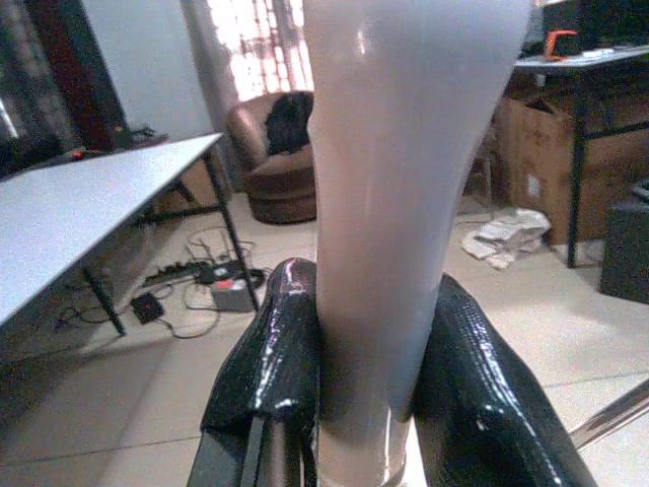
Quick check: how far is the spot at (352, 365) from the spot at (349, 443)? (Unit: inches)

0.9

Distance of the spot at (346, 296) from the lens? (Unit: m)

0.063

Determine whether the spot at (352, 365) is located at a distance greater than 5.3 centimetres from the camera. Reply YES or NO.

YES.

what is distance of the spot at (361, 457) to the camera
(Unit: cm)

8.4

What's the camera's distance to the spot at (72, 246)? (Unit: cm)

62.0

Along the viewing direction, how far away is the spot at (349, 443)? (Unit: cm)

8.1

